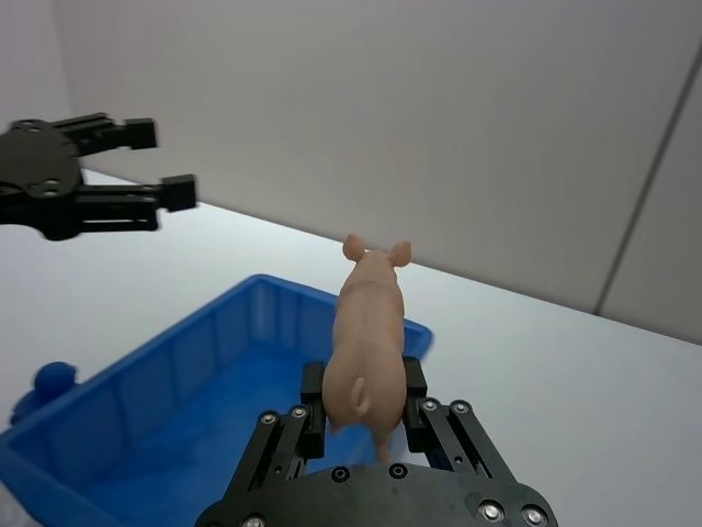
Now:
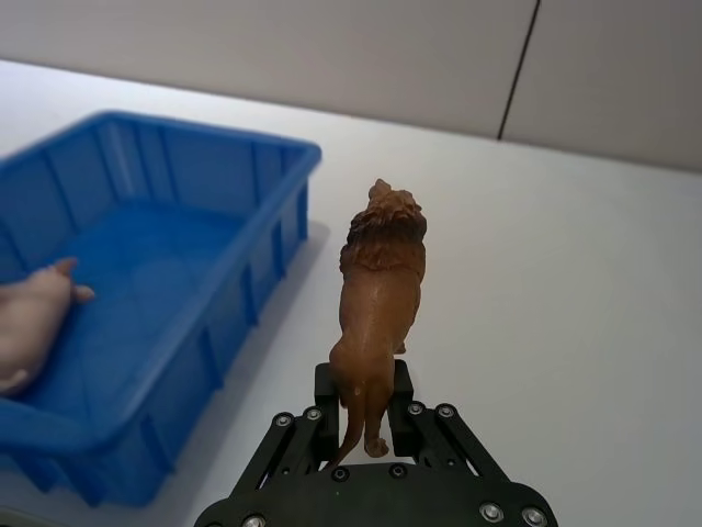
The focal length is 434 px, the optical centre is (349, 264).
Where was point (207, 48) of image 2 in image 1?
[334, 203]
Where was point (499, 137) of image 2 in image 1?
[596, 312]
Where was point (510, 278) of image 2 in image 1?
[604, 484]
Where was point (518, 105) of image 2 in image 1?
[617, 287]
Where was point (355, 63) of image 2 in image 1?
[462, 230]
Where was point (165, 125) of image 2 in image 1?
[302, 292]
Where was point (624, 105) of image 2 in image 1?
out of view
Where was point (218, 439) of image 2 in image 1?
out of view
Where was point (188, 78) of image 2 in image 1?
[313, 222]
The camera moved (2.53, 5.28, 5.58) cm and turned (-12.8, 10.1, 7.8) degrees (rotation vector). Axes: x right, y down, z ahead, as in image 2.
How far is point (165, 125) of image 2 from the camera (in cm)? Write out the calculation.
Same point in image 1: (302, 292)
Lens distortion: small
Corrected for the turn = (302, 292) rotated by (12.8, -10.1, -7.8) degrees = (219, 206)
Parallax in y = 206 - 125 = 81 px
Pixels from centre = 206 - 264 = -58 px
Depth = (focal length * move down - pixels from centre * move ahead) / parallax = (434 * 5.28 - (-58) * 5.58) / 81 = (2291.52 - (-323.64)) / 81 = 2615.16 / 81 = 32.3 cm
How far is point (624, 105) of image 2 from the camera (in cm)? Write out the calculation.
Same point in image 1: out of view, so can't triangulate
Depth ≈ 46.3 cm
